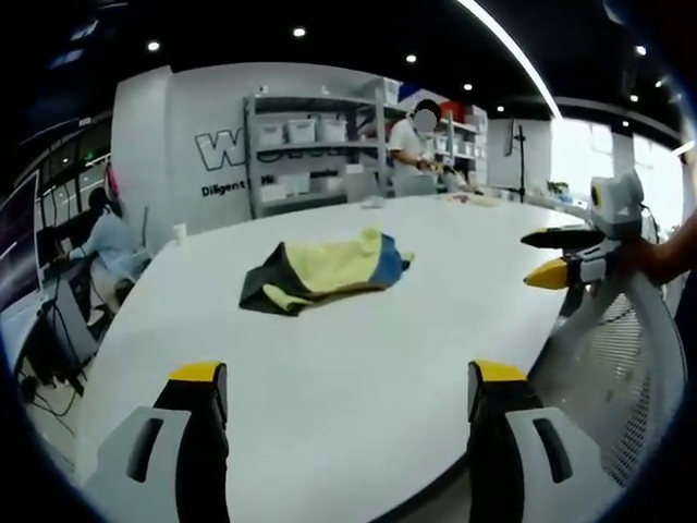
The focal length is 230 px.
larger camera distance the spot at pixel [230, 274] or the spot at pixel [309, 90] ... spot at pixel [309, 90]
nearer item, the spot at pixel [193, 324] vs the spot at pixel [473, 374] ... spot at pixel [473, 374]
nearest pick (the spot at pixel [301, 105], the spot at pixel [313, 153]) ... spot at pixel [301, 105]
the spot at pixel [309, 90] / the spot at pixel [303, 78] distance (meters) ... 0.2
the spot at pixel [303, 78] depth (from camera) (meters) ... 2.4
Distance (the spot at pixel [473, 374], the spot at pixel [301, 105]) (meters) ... 2.9
